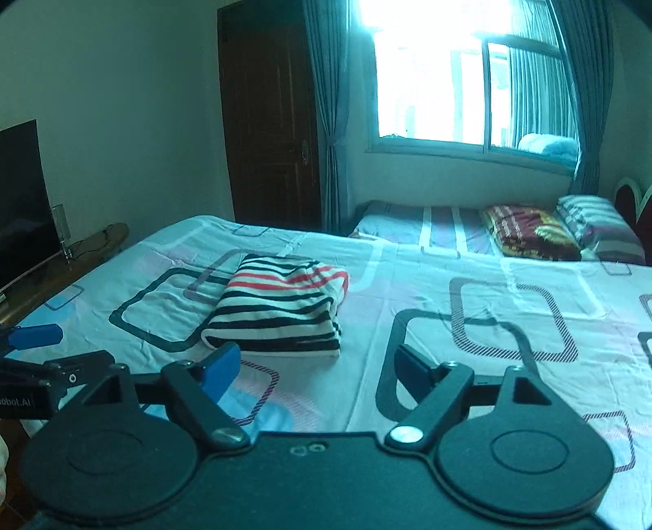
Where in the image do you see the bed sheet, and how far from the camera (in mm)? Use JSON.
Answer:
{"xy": [488, 325], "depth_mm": 485}

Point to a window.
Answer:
(468,80)

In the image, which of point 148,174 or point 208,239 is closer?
point 208,239

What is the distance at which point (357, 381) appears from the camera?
1.341ft

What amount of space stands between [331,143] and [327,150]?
6.6 cm

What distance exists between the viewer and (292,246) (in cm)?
80.1

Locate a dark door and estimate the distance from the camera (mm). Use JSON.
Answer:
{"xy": [268, 122], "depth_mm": 2155}

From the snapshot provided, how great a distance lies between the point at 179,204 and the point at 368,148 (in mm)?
1493

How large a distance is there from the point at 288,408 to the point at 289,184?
220.0 centimetres

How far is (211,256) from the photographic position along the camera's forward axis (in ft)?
2.557

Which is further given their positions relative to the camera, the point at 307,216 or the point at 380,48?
the point at 307,216

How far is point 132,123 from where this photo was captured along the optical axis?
1550mm

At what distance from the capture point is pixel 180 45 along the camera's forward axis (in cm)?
164.2

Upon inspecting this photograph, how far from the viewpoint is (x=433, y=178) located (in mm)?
1975

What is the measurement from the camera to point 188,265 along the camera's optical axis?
738 millimetres

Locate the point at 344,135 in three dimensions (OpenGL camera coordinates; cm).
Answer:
(17.2, 100.9, -195.3)

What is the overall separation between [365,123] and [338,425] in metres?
2.103

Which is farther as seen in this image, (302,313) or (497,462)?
(302,313)

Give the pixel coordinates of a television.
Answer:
(25, 199)

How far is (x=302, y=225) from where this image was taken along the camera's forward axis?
247.9cm

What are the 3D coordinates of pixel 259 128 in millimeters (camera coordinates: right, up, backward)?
(-485, 1220, -2202)
